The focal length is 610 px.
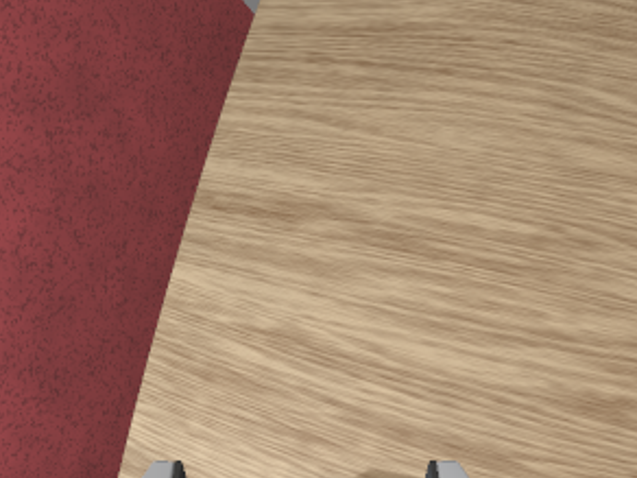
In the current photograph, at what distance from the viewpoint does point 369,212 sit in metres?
0.46

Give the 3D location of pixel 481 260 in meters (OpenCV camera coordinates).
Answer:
(0.115, 0.015, 0.421)

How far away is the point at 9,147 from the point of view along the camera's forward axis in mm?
635

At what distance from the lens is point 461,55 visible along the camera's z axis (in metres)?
0.46

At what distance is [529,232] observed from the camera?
0.41 metres

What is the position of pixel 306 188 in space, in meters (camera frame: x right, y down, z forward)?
(-0.010, -0.040, 0.484)

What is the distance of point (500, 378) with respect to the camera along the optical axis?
0.40 metres

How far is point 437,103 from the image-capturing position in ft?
1.51

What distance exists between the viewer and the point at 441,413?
405 millimetres

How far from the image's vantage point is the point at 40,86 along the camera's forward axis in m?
0.66

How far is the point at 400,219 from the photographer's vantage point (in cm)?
45.0

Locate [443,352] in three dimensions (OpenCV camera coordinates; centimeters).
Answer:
(8.8, 7.9, 41.5)

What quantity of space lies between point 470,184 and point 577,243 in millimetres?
90
